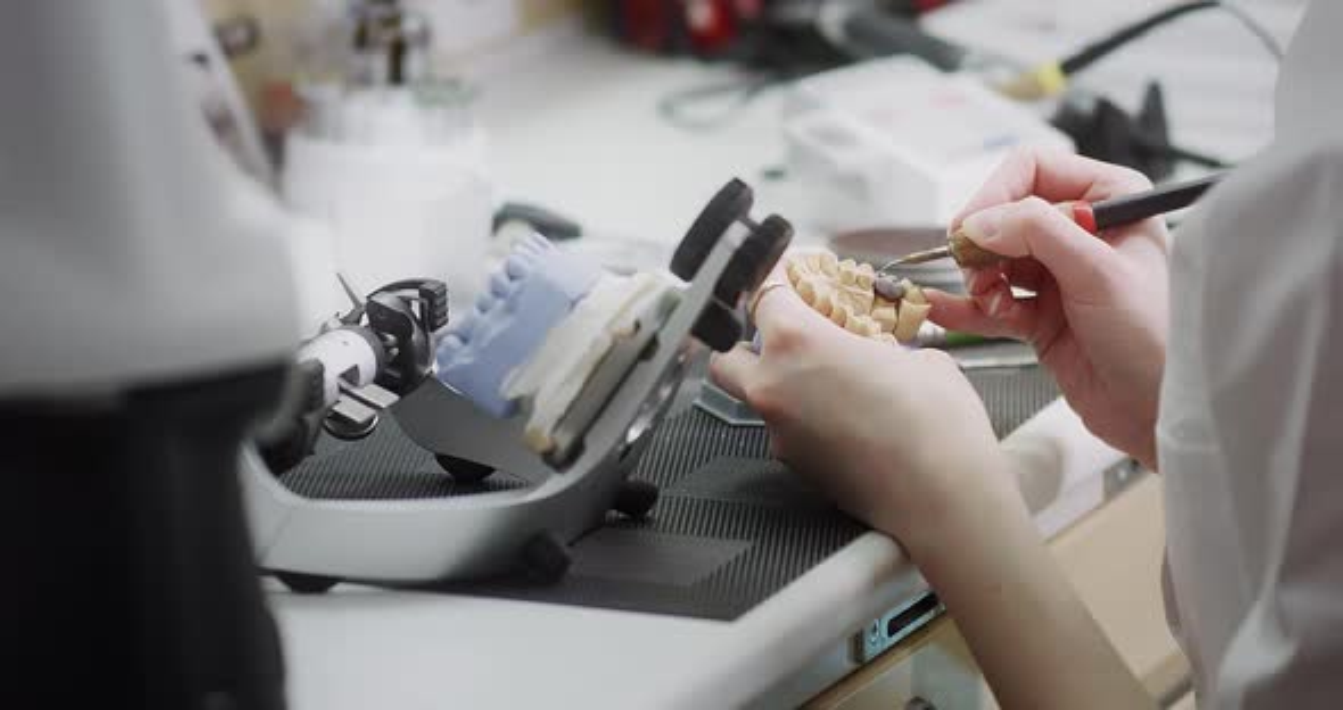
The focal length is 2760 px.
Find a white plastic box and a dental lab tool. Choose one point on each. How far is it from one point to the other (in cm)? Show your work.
White plastic box: at (897, 142), depth ≈ 155.4 cm
Dental lab tool: at (513, 417), depth ≈ 111.2 cm
Offset in the image plane ≈ 24.0 cm
Depth offset = 155.4 - 111.2 = 44.2 cm
Straight-line distance = √(offset in the image plane² + depth offset²) = √(24.0² + 44.2²) = 50.3 cm
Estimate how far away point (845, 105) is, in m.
1.605
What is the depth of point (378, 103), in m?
1.557
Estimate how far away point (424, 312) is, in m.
1.172
